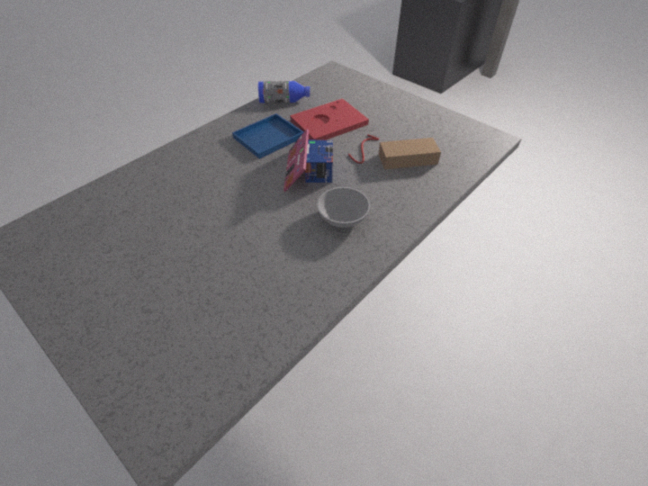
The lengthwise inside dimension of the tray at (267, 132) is 0.14 m.
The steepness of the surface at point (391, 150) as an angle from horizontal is 0 deg.
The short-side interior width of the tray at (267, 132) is 0.12 m.
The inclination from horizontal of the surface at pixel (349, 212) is 1 deg.
